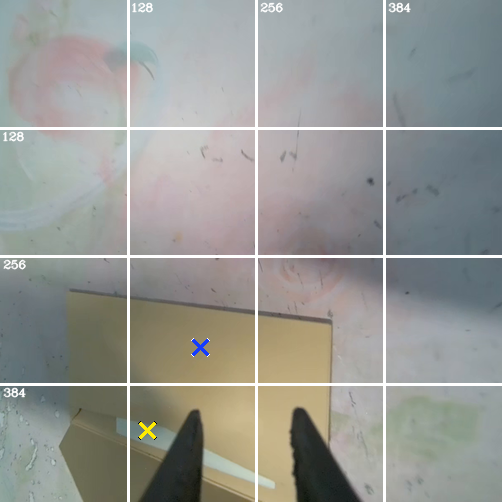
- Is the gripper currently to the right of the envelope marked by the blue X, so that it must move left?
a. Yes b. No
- a.
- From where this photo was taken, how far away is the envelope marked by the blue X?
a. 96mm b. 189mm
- b.
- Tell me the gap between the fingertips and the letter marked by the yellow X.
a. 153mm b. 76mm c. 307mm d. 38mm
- a.
